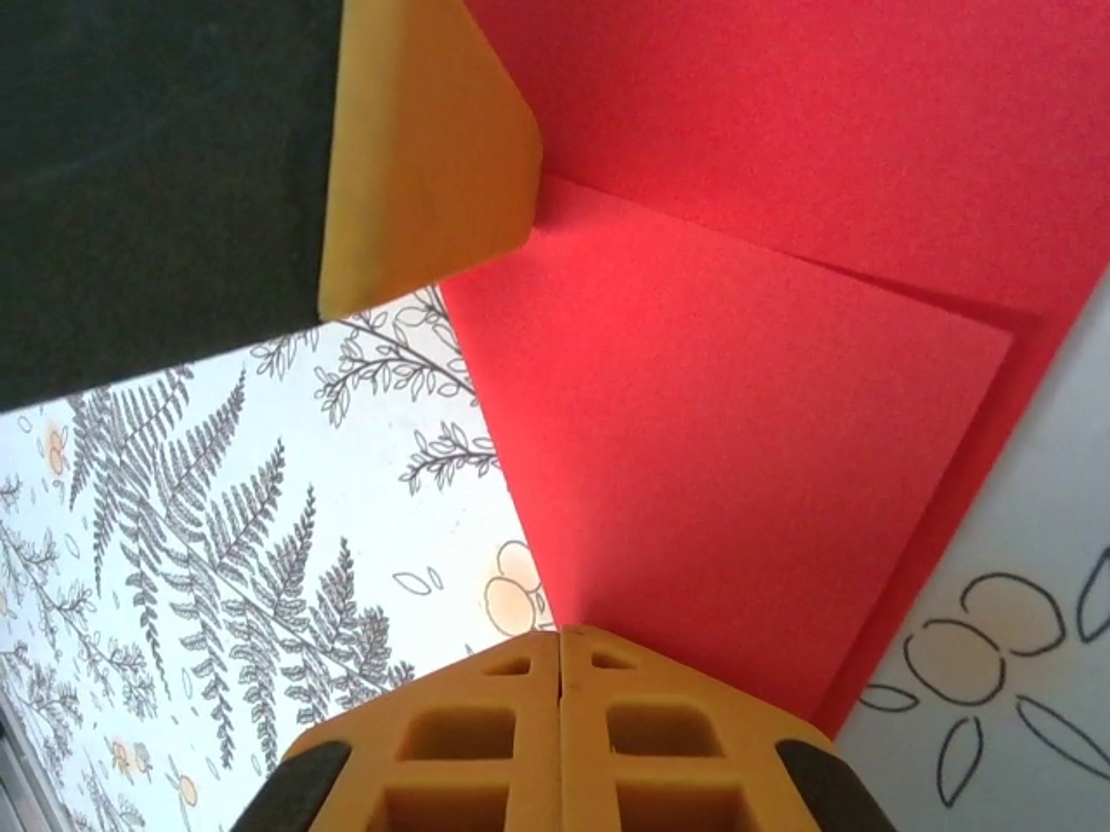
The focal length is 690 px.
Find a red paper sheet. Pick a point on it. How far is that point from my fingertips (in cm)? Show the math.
Where the fingertips would meet: at (560, 663), depth ≈ 9.4 cm
Red paper sheet: at (731, 420), depth ≈ 8.2 cm
Forward = object depth - fingertip depth = 8.2 - 9.4 = -1.2 cm
Right of the fingertips ≈ 2.0 cm
Down from the fingertips ≈ -3.3 cm
Straight-line distance = √(forward² + right² + down²) = √((-1.2)² + 2.0² + (-3.3)²) = 4.0 cm
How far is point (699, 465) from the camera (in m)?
0.085
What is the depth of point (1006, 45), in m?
0.062
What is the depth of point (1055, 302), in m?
0.063
